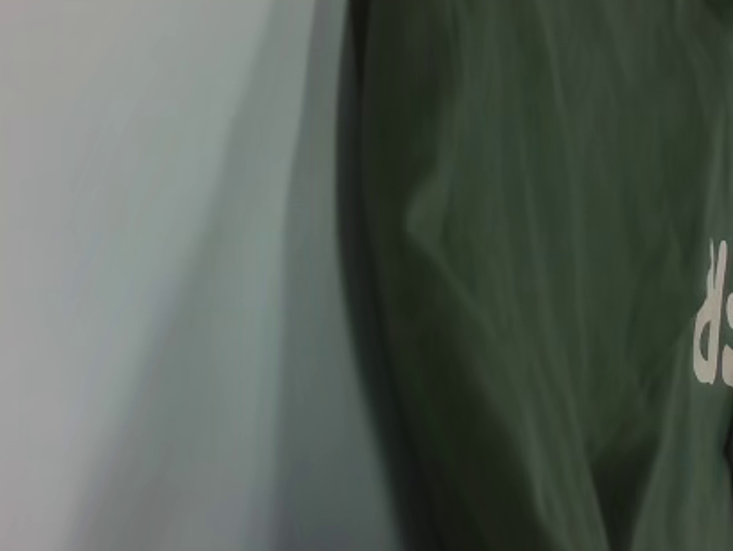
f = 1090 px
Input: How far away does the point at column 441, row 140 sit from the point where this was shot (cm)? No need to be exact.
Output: Measured from the camera, the point at column 441, row 140 is 20 cm away.
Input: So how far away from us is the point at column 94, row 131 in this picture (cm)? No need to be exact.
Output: The distance from the camera to the point at column 94, row 131 is 15 cm.
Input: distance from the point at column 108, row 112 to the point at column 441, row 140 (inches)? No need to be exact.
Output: The direct distance between the point at column 108, row 112 and the point at column 441, row 140 works out to 3 in.
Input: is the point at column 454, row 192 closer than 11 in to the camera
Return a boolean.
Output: true
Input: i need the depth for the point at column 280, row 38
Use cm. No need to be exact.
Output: From where the picture was taken, the point at column 280, row 38 is about 18 cm away.
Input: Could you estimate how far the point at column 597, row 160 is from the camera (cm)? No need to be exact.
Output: From the viewpoint of this photo, the point at column 597, row 160 is 28 cm away.
